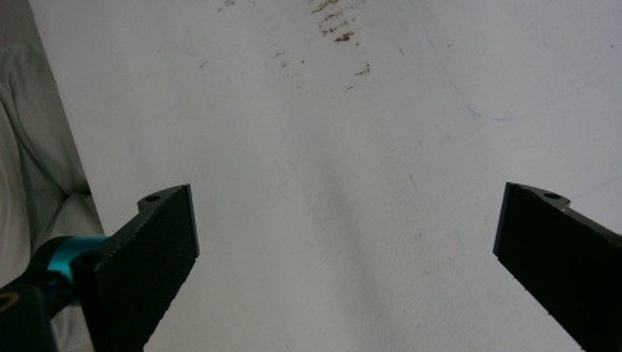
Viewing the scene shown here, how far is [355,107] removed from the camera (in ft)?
0.829

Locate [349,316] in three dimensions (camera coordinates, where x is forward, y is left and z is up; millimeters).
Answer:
(233, -29, -103)

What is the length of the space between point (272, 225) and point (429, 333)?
0.456 ft

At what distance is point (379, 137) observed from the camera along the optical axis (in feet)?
0.818

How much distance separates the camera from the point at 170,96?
0.859 feet

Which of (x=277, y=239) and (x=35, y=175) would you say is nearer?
(x=277, y=239)

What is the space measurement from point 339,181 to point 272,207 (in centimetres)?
5.6

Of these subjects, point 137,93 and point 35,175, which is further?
point 35,175

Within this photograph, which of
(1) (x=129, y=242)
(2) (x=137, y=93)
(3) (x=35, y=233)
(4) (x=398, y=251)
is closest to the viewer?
(1) (x=129, y=242)

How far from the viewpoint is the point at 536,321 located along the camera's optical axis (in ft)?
0.747

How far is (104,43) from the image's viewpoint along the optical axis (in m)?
0.272

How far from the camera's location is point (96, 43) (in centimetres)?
27.2

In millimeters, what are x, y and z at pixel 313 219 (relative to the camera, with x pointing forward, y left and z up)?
(243, -2, -33)

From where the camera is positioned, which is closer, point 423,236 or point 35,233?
point 423,236

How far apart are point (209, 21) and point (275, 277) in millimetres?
218

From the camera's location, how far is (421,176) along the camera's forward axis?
0.244 m

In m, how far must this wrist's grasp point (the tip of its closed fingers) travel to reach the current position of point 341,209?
0.133

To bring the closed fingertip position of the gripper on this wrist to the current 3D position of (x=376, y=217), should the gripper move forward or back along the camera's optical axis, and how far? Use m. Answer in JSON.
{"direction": "forward", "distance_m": 0.129}

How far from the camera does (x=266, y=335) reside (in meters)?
0.234

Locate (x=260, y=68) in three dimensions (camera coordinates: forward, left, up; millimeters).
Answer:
(261, 41, 88)

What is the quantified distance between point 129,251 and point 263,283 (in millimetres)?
184

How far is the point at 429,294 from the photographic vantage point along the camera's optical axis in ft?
0.764

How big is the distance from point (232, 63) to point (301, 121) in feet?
0.249

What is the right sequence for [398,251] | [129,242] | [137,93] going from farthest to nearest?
1. [137,93]
2. [398,251]
3. [129,242]

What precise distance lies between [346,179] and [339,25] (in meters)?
0.128

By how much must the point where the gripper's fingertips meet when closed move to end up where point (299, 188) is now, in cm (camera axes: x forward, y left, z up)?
(13.4, 1.7, -0.3)

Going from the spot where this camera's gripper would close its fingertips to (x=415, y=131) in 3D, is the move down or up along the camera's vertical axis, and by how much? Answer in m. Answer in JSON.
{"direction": "up", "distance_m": 0.041}
